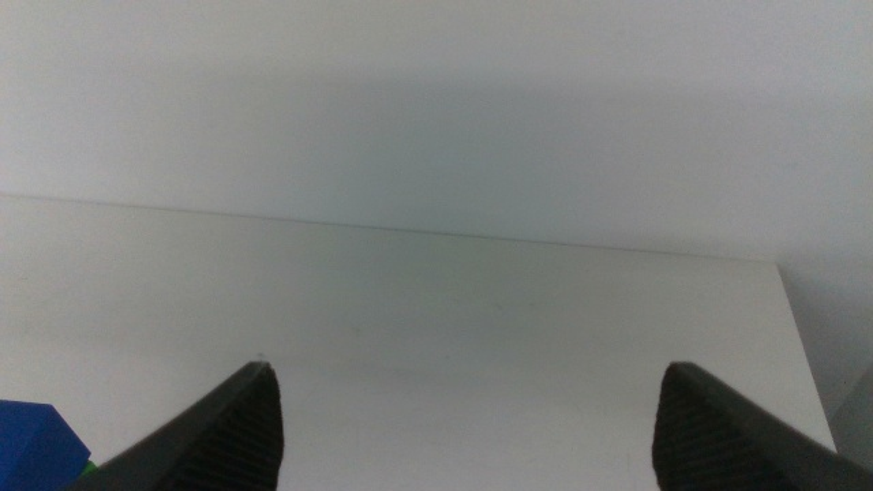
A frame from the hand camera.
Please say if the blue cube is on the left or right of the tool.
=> left
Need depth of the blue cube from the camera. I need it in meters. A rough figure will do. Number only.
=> 0.32
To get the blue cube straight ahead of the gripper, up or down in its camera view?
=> down
